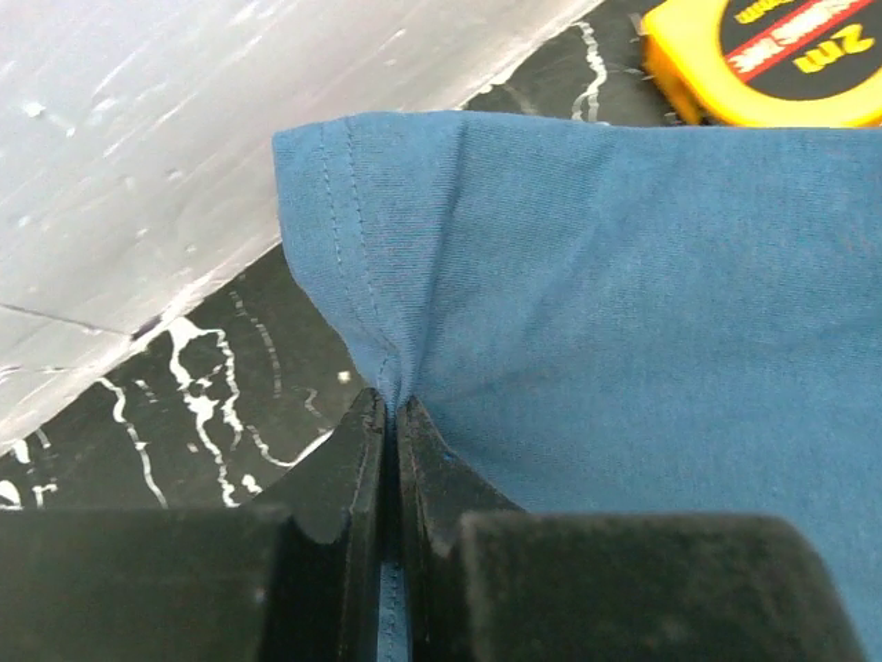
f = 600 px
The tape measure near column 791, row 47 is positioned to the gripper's right.
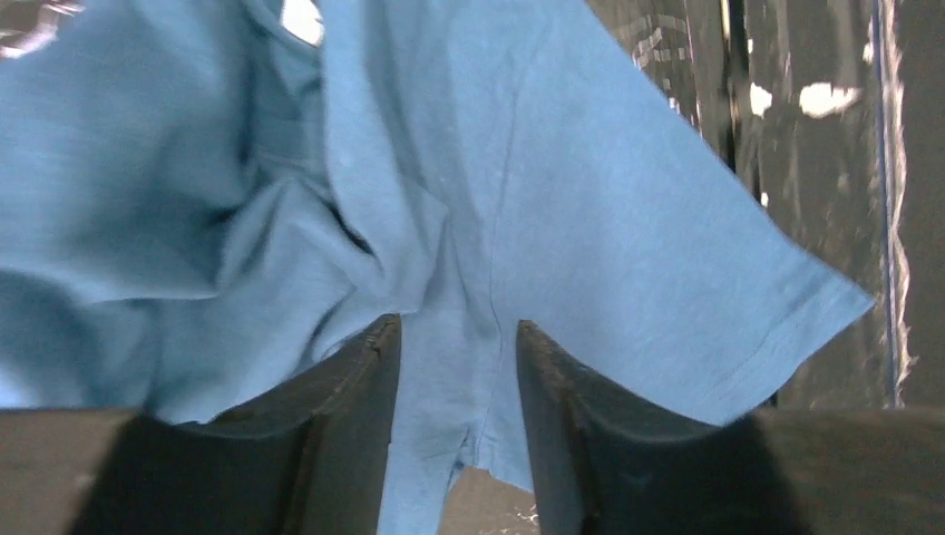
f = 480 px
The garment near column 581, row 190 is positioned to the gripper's right.
